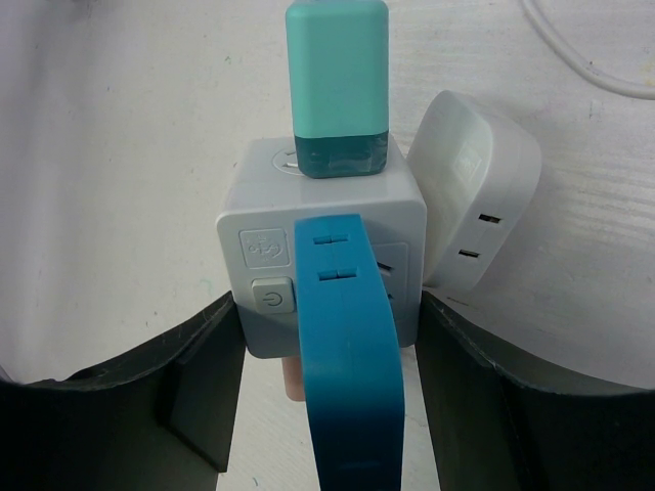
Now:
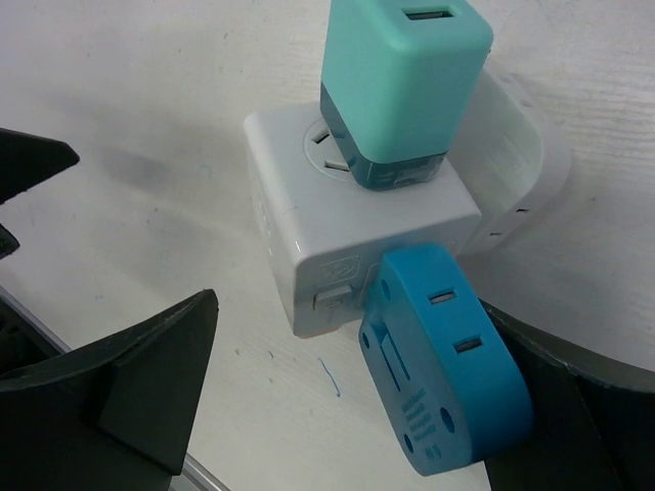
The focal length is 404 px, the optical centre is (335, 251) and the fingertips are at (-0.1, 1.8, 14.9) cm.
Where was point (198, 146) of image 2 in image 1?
[199, 261]
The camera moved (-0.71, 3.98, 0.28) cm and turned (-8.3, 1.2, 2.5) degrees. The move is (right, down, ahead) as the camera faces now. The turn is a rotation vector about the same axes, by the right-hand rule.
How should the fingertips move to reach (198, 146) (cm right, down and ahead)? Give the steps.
In image 1: (199, 261)
Lens distortion: small
With the camera's turn undone = (199, 261) rotated by (8.3, -1.2, -2.5) degrees = (188, 208)
Disparity in y = 208 − 146 = 62 px
Pixels from centre = 208 − 251 = -43 px
Depth = (focal length × move down − pixels from centre × move ahead) / disparity = (404 × 3.98 − (-43) × 0.28) / 62 = (1607.92 − (-12.04)) / 62 = 1619.96 / 62 = 26.1 cm
Right of the camera ≈ -9.0 cm
Down from the camera ≈ -6.8 cm
Offset = (right, down, depth) − fingertips = (-9.0, -6.8, 26.1) − (-0.1, 1.8, 14.9) = (-8.9, -8.6, 11.2) cm
Would the fingertips close on that exact spot? no
